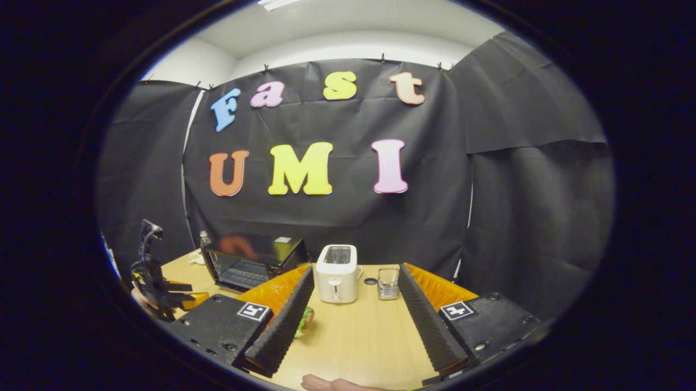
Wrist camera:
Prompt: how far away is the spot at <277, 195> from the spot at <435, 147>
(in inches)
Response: 35.9 in.

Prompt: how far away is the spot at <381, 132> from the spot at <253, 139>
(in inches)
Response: 29.0 in.

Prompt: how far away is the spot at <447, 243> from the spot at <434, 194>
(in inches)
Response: 13.2 in.

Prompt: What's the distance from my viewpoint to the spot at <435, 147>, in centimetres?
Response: 82.4 cm.

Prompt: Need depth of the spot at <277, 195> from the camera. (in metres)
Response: 0.902 m.

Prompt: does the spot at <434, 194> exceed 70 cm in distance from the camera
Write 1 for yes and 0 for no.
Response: 1

